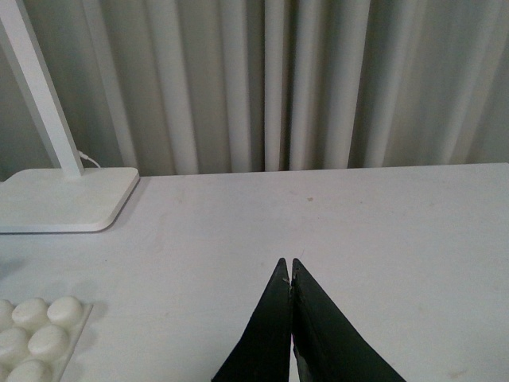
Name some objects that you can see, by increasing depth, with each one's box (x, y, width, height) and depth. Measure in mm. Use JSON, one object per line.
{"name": "white egg tray", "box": [0, 296, 92, 86], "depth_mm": 258}
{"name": "white desk lamp", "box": [0, 0, 139, 233], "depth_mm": 465}

